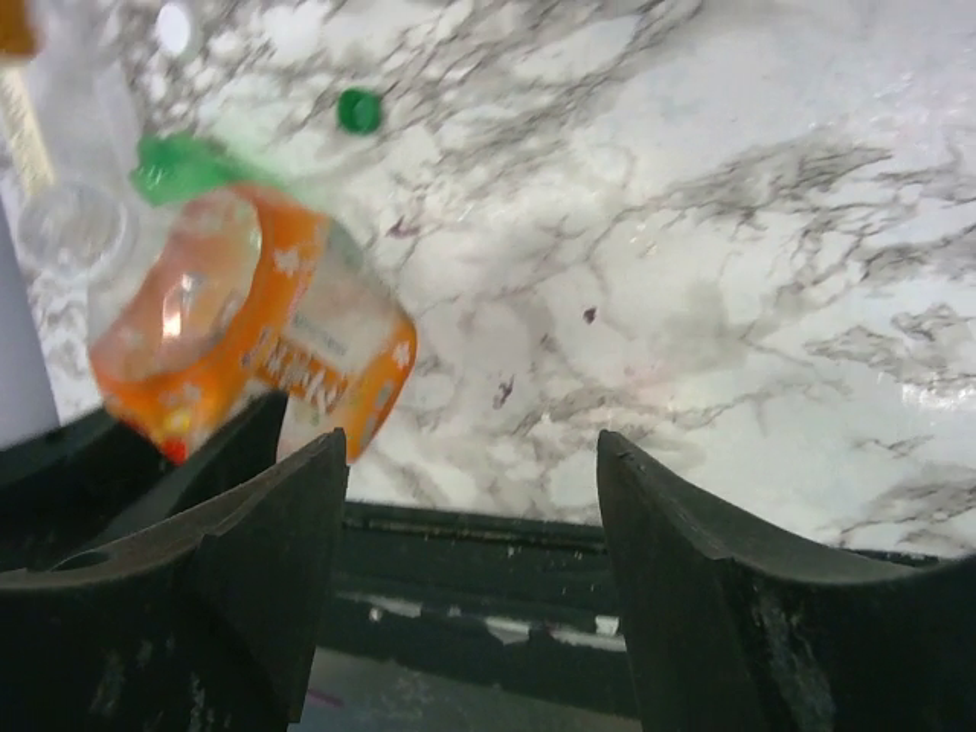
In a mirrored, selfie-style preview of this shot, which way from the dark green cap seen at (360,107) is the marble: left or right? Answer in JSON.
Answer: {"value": "left"}
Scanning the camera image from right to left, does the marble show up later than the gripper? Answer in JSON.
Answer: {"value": "no"}
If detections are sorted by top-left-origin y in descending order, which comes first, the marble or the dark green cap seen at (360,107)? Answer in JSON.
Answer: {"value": "the marble"}
